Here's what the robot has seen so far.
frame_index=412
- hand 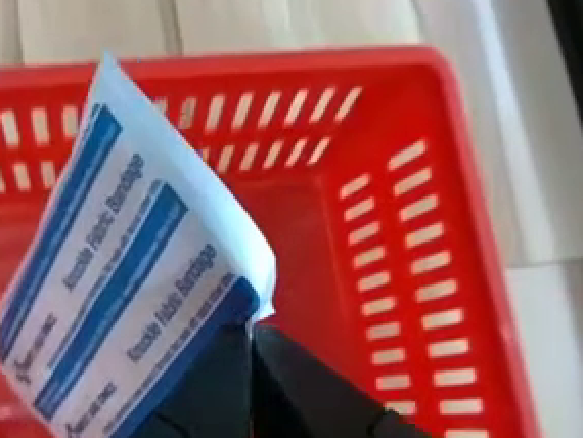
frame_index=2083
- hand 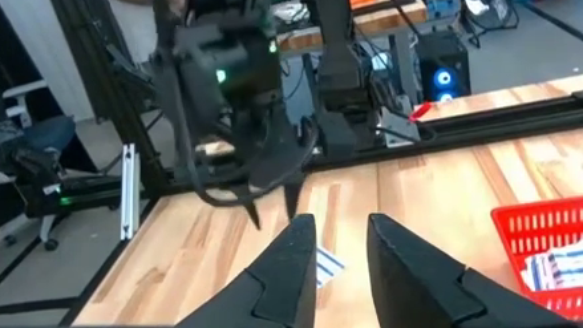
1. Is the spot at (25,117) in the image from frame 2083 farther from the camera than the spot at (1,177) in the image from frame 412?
Yes
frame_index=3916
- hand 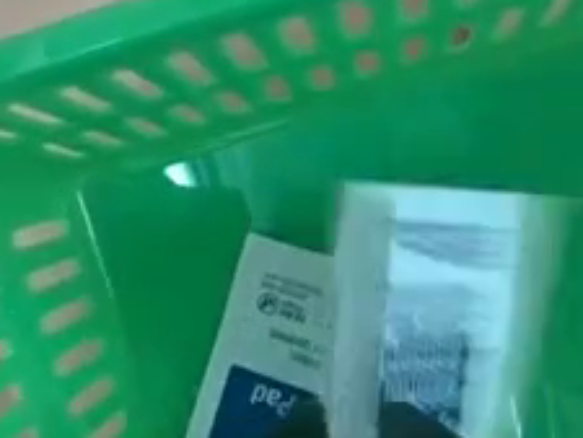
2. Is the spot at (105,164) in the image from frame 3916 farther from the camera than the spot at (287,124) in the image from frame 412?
No
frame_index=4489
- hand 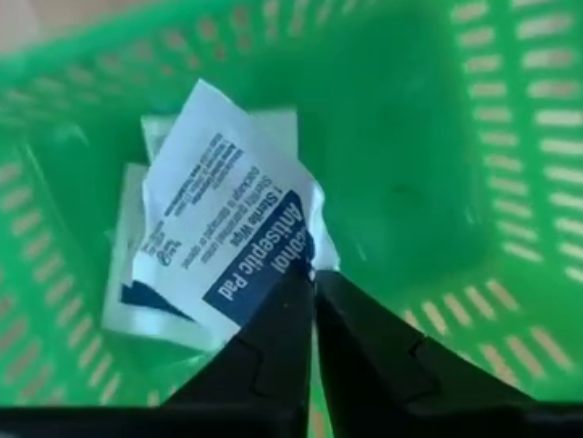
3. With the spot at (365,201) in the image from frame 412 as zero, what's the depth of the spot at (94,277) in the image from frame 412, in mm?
About -59mm
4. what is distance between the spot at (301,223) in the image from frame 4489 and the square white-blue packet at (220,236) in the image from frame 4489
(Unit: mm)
About 18mm
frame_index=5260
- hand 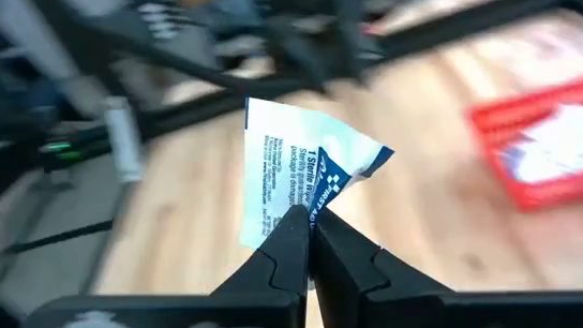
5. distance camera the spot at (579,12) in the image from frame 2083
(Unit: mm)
About 3717mm
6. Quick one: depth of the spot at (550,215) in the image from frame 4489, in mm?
About 140mm
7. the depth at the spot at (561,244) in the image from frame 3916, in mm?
About 142mm
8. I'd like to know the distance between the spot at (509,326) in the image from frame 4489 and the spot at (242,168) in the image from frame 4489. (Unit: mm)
About 92mm
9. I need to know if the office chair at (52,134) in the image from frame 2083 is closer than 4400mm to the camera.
Yes
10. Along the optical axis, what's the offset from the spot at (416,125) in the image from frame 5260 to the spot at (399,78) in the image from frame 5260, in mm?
About 86mm
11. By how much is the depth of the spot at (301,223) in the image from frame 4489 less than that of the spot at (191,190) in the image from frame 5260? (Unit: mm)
424mm
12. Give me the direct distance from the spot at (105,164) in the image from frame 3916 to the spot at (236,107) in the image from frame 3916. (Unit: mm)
About 27mm
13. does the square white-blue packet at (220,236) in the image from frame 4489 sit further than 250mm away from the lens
No
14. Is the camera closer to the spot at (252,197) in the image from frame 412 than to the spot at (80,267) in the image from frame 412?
No
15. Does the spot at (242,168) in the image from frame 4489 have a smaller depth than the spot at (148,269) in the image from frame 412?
Yes
